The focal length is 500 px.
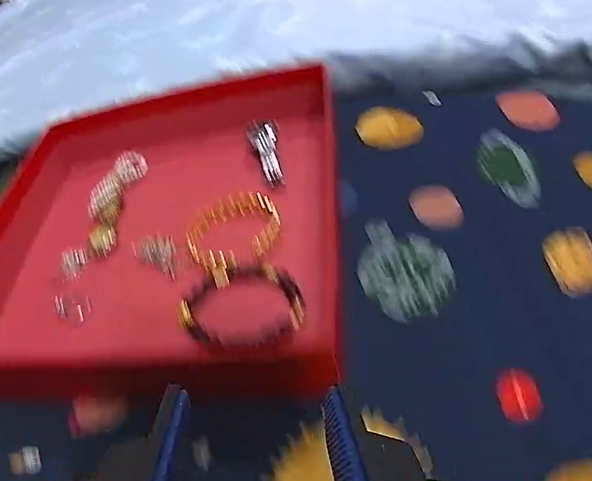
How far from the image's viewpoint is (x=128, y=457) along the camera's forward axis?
0.087 meters

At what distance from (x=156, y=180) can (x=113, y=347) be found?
149mm

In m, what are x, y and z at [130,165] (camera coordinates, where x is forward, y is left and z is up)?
(0.382, 0.130, 0.061)

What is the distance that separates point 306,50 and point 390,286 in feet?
0.753

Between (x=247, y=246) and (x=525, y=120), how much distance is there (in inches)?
8.87

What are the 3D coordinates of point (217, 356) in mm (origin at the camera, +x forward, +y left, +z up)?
(197, 31, -46)

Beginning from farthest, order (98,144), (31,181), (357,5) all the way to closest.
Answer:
(357,5) → (98,144) → (31,181)

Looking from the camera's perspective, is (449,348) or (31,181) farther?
(31,181)

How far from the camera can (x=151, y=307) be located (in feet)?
0.942

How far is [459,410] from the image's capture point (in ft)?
0.686

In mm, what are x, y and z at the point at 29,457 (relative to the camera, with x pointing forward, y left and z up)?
(228, 144, -117)

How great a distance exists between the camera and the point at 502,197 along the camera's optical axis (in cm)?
29.4

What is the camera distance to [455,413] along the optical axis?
0.683ft

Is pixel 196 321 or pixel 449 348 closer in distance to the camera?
pixel 449 348

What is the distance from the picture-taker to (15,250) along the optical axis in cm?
33.2

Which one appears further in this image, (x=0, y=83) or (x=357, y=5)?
(x=0, y=83)

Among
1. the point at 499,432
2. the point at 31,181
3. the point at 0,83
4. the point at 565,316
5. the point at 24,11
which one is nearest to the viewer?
the point at 499,432

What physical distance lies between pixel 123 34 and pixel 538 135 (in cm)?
45.0

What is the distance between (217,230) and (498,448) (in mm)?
211

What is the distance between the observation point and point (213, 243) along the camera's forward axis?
0.313 m

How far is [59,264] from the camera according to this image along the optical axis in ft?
1.085

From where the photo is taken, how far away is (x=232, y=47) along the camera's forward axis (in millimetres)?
430

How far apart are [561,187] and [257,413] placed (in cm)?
23.1
